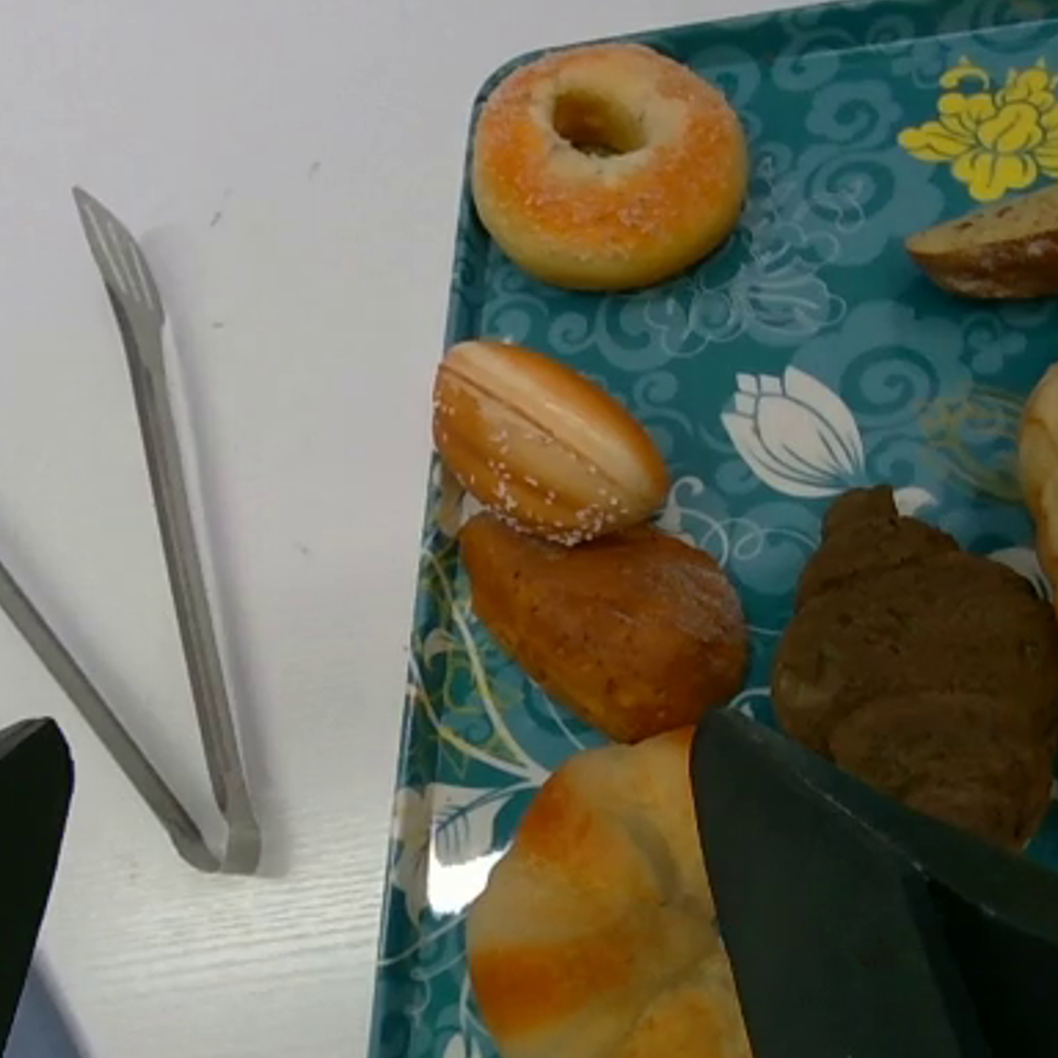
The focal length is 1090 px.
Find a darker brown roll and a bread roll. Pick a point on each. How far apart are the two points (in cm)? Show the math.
Darker brown roll: pixel (604, 626), depth ≈ 30.5 cm
Bread roll: pixel (546, 439), depth ≈ 30.0 cm
Offset in the image plane ≈ 5.4 cm
Depth offset = 30.5 - 30.0 = 0.5 cm
Straight-line distance = √(offset in the image plane² + depth offset²) = √(5.4² + 0.5²) = 5.4 cm
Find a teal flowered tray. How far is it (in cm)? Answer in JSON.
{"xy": [827, 403], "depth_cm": 32.8}
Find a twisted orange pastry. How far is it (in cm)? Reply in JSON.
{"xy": [618, 938], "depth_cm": 25.9}
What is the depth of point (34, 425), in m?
0.439
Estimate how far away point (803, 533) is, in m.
0.319
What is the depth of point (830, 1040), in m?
0.101
